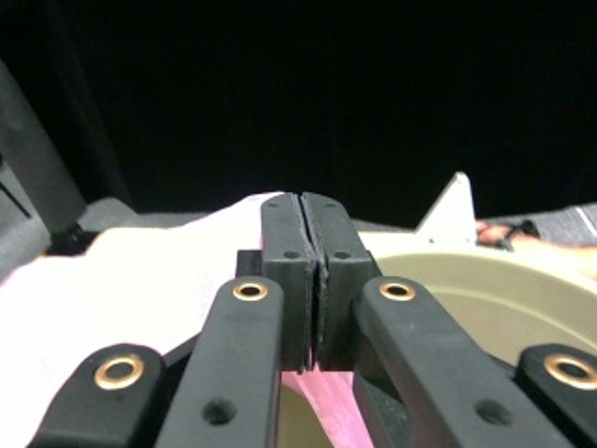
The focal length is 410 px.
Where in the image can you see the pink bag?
(336, 407)

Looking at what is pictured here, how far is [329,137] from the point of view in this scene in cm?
125.7

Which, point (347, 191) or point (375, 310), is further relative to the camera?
point (347, 191)

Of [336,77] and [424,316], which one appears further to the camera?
[336,77]

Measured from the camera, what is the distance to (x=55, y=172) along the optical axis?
1343 millimetres

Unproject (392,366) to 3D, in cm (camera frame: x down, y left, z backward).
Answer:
(2.2, -1.4, -6.3)

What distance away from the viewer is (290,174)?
53.07 inches

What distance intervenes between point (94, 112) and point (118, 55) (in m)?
0.22

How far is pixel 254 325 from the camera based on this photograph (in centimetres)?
6.4

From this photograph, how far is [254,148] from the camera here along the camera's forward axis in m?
1.30

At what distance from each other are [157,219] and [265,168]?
491 millimetres

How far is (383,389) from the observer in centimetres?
7.4

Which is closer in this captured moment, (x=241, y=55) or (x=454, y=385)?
(x=454, y=385)

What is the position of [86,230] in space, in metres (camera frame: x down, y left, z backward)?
(0.026, 0.837, -1.538)

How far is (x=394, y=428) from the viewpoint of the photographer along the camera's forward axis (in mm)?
67

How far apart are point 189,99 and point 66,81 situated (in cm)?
39.2

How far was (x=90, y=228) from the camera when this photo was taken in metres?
1.55

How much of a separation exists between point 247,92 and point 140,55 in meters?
0.32
